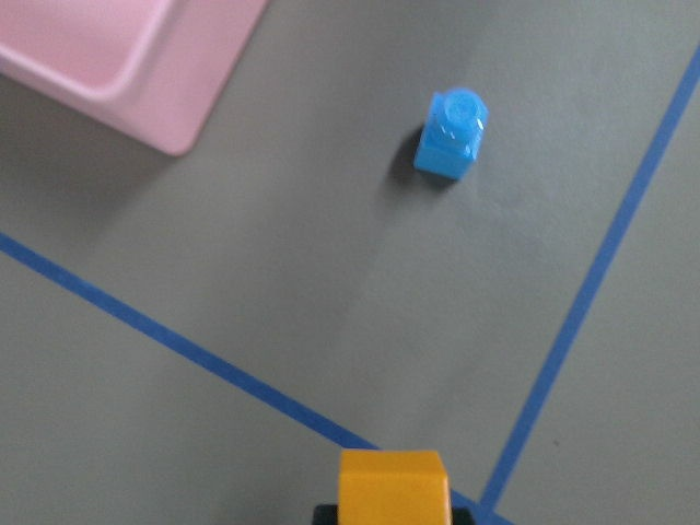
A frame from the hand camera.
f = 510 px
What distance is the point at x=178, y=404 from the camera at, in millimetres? Approximately 298 mm.
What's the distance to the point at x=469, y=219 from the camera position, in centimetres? It's about 31 cm away.
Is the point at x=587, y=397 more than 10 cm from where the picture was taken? Yes
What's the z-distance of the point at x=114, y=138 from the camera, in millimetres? 319 mm or so.
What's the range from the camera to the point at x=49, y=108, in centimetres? Approximately 32 cm.
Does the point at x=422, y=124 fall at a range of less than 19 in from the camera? Yes
